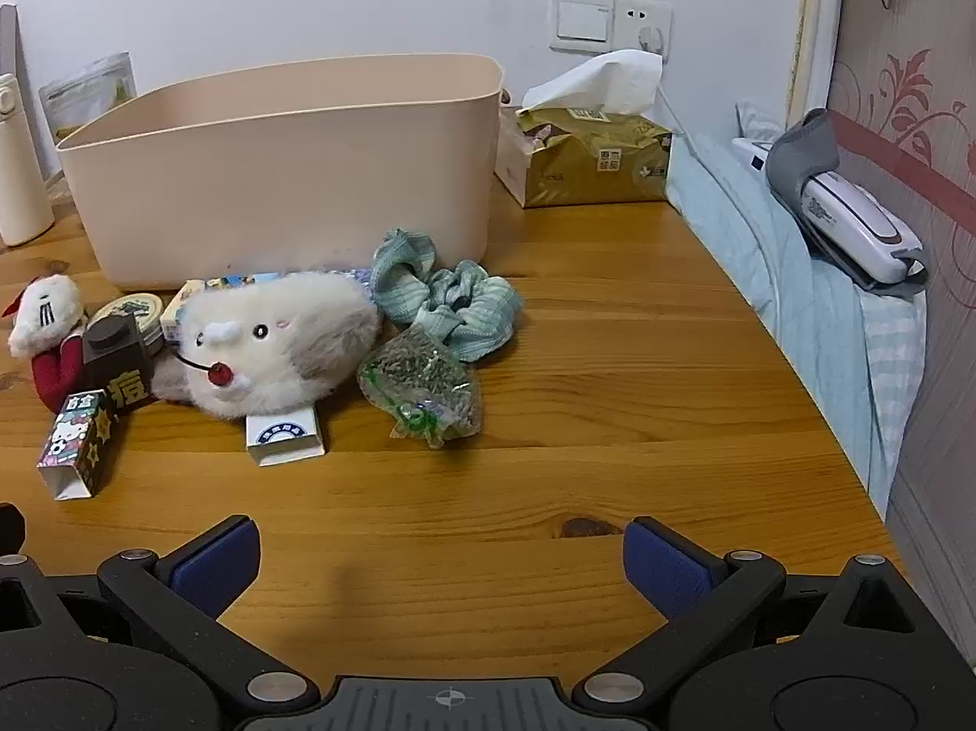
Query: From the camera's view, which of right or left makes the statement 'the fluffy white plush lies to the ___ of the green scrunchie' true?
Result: left
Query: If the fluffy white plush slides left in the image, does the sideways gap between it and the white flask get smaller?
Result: yes
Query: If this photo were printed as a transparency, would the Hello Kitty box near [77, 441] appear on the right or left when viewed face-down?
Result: right
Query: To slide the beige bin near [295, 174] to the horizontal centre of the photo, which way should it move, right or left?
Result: right
